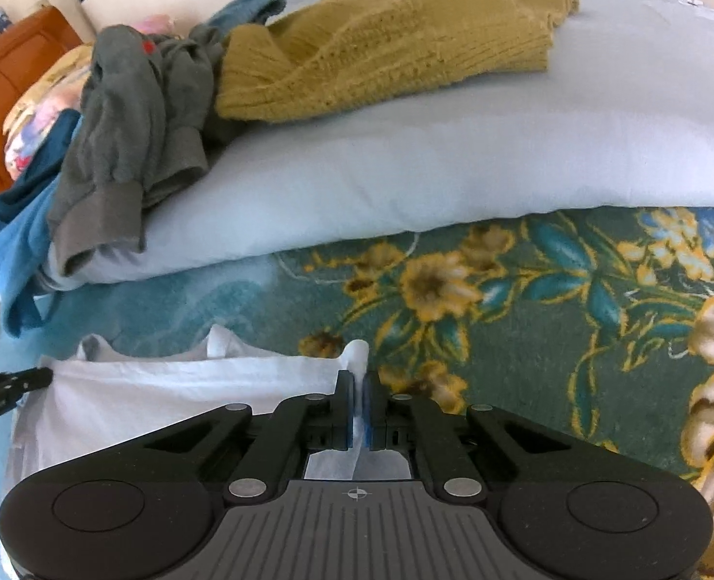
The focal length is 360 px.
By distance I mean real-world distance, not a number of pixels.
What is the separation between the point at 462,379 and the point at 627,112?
0.178m

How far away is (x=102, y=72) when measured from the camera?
0.229 meters

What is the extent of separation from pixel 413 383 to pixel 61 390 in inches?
10.14

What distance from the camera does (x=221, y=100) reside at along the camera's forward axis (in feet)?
0.779

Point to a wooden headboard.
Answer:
(7,77)

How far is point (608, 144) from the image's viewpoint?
0.149 metres

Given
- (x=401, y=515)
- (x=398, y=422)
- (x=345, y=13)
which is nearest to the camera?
(x=401, y=515)

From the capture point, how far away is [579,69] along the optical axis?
0.605ft

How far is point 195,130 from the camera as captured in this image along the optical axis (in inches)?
9.34

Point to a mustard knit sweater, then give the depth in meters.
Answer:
[385, 48], 0.206 meters

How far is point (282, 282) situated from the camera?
222 millimetres

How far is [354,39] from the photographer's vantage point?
21.8cm

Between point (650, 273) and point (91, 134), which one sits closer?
point (650, 273)

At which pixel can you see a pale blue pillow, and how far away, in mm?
(458, 160), 177 mm

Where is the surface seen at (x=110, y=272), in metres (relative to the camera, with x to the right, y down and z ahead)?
(-0.217, -0.017, 0.267)

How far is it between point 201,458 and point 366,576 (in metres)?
0.041

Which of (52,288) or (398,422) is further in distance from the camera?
(52,288)

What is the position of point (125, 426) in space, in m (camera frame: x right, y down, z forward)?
(-0.134, 0.078, 0.168)

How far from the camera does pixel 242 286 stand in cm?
23.1

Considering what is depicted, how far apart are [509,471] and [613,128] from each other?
18.5 cm
